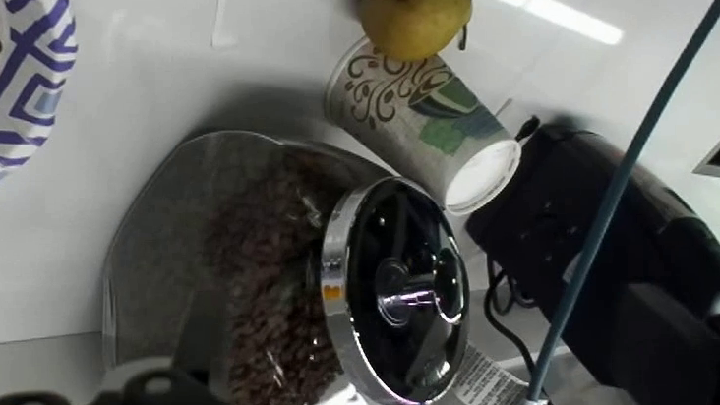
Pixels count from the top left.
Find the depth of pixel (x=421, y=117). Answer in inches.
17.7 inches
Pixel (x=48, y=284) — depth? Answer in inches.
17.7 inches
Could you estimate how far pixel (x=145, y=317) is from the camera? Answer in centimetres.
41.9 centimetres
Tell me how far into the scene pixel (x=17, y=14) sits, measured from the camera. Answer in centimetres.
31.0 centimetres
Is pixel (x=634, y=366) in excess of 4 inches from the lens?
yep
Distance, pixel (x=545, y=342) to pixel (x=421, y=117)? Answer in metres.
0.184 metres
